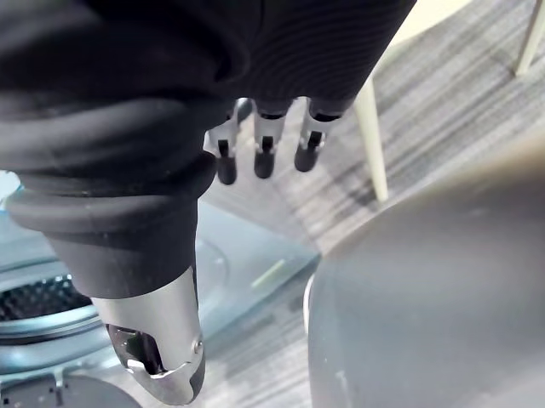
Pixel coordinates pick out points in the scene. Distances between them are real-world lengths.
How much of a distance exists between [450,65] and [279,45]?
2.466 feet

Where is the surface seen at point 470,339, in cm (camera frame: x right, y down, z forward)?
(8.4, 5.1, 10.5)

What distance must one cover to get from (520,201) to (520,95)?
593mm

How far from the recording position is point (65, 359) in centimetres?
38.3

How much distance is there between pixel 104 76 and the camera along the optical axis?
4.1 centimetres

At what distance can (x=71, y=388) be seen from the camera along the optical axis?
17.16 inches

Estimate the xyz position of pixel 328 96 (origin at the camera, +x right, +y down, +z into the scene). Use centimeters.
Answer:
(2.0, -3.7, 7.9)

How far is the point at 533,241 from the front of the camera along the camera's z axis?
0.110 meters

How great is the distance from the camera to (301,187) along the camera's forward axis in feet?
2.399

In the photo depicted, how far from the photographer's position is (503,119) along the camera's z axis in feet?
1.705

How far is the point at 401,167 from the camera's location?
23.85 inches

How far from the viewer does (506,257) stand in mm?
112

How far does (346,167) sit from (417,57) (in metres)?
0.315

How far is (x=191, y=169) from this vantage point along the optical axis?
6.2 cm

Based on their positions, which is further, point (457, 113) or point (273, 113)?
point (457, 113)

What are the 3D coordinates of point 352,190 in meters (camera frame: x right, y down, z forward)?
(0.224, -0.062, 0.654)

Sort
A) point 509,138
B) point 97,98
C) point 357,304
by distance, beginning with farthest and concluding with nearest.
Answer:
point 509,138 → point 357,304 → point 97,98

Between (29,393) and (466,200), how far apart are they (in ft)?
2.039

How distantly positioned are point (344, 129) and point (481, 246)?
63.6cm

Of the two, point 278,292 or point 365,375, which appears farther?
point 278,292

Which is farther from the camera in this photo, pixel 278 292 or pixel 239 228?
pixel 278 292

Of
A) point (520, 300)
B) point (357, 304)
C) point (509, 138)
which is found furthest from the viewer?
point (509, 138)

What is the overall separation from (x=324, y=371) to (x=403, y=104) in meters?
0.677
